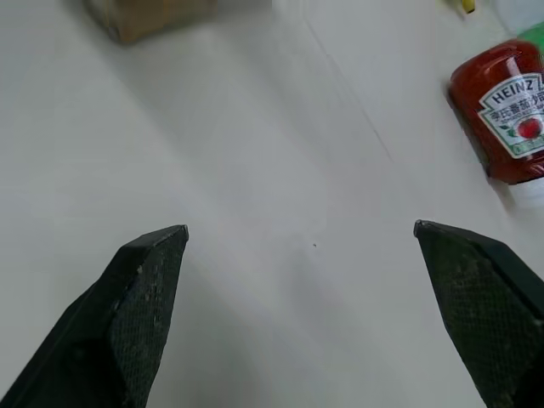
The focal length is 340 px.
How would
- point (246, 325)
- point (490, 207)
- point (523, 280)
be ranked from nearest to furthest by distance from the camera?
1. point (523, 280)
2. point (246, 325)
3. point (490, 207)

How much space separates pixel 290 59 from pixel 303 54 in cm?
1.6

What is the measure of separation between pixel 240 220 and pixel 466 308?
0.397 feet

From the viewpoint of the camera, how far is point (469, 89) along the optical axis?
1.082 ft

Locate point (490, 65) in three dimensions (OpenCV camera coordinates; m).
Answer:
(0.211, -0.131, 0.313)

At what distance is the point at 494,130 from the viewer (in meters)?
0.325

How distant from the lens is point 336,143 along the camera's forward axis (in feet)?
0.793

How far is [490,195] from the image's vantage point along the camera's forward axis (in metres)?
0.343

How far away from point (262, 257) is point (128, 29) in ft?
0.462

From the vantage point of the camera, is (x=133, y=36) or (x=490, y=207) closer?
(x=133, y=36)

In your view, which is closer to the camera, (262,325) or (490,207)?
(262,325)

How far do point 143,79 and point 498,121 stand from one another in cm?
32.4

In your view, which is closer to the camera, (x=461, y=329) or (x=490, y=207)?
(x=461, y=329)

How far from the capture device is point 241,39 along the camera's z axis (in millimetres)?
222

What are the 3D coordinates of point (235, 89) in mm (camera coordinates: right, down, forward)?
(-20, -71, 207)

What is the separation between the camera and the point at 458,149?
13.25 inches

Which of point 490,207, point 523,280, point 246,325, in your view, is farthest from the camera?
point 490,207

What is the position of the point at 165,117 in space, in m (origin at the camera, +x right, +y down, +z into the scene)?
(-0.054, -0.046, 0.177)

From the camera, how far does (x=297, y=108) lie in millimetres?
231

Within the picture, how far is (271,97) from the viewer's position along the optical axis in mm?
221

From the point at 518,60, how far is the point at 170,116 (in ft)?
1.049

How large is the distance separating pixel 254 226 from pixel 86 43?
127 mm

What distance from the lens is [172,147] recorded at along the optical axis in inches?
6.83
